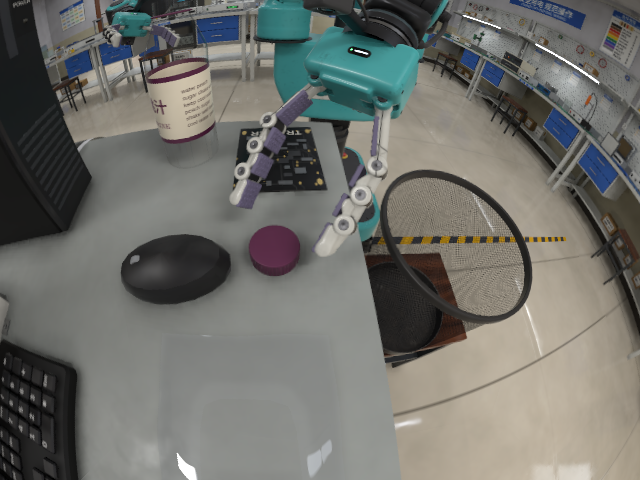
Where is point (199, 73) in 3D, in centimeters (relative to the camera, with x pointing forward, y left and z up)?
(20.0, 12.2, 16.9)

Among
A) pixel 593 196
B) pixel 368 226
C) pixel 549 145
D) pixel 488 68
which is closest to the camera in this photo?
pixel 368 226

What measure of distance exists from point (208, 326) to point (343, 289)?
0.379 ft

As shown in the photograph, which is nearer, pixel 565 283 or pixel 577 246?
pixel 565 283

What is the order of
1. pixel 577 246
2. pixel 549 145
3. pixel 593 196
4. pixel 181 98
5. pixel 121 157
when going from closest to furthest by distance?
1. pixel 181 98
2. pixel 121 157
3. pixel 577 246
4. pixel 593 196
5. pixel 549 145

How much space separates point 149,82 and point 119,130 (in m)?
2.301

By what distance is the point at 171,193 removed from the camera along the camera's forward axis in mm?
254

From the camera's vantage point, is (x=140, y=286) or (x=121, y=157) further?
(x=121, y=157)

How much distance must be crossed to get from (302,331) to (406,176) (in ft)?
0.921

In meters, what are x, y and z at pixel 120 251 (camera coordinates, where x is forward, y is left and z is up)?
(0.202, 0.201, -0.012)

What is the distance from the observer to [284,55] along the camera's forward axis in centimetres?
57.9

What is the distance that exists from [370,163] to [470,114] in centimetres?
355.8

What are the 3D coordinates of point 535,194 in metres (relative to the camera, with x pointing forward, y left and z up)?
(1.809, -2.072, 0.437)

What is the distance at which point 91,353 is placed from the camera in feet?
0.462

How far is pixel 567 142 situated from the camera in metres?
1.606

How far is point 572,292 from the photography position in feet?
3.880

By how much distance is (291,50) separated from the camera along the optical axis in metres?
0.563

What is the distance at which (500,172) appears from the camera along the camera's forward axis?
187.9cm

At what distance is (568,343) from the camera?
0.950m

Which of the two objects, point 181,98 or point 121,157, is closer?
point 181,98

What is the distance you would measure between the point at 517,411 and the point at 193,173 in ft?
4.826

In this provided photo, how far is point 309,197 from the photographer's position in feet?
0.892

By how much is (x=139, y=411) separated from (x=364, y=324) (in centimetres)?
19.6
